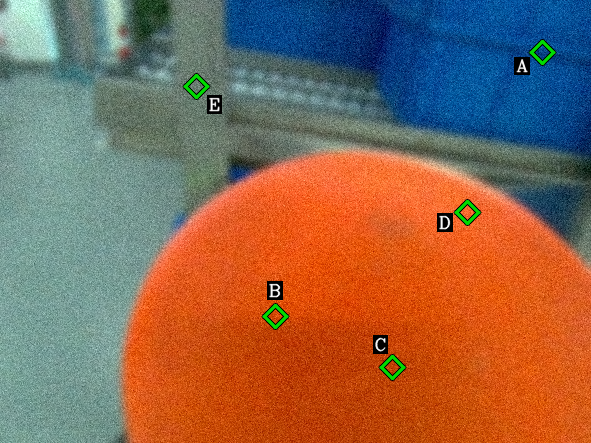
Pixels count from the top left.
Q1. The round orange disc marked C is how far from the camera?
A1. about 6.4 centimetres

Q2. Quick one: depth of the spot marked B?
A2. about 6.6 centimetres

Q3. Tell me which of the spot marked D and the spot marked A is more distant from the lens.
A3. the spot marked A

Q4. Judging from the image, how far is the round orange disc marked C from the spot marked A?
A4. about 86.2 centimetres

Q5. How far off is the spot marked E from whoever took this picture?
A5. about 69.0 centimetres

